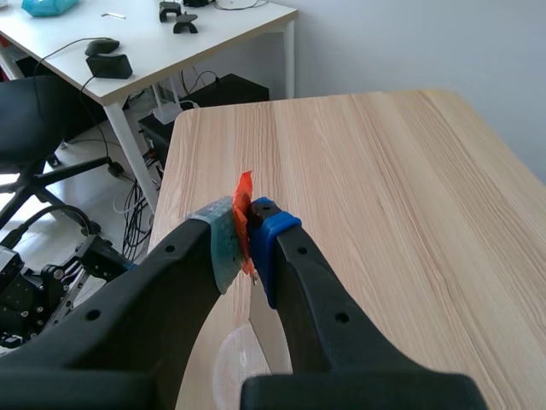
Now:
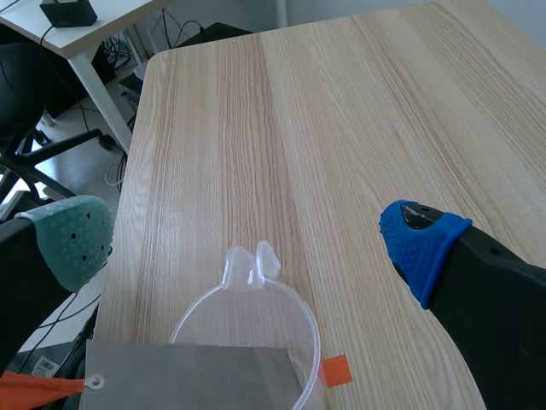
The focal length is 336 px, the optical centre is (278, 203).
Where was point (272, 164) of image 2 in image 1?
hidden
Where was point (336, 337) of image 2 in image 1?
hidden
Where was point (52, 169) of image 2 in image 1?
[60, 190]
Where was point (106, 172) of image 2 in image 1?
[114, 200]
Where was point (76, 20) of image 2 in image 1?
[114, 72]
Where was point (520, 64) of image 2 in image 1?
[482, 152]
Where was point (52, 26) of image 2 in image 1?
[93, 76]
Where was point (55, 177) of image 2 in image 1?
[62, 197]
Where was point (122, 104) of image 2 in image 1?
[139, 140]
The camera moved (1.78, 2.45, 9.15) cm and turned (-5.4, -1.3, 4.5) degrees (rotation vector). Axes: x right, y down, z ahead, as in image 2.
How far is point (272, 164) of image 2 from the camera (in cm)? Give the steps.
Match in image 1: hidden, so can't triangulate
Estimated depth ≈ 40.0 cm
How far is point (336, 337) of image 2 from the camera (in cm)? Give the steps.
Match in image 1: hidden, so can't triangulate
Estimated depth ≈ 27.7 cm
